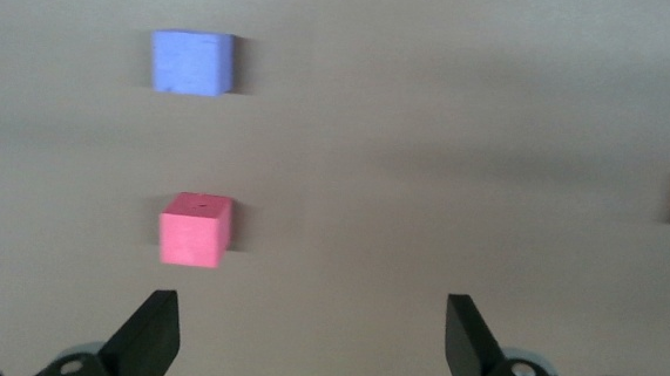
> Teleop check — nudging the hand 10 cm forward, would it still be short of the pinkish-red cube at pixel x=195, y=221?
Yes.
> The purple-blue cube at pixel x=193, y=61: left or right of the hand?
Left.
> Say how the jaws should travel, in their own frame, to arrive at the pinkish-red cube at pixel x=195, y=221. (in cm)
14.4 cm to the left; 4.3 cm down; 31.2 cm forward.
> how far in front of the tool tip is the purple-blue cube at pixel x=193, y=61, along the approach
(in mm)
279 mm.
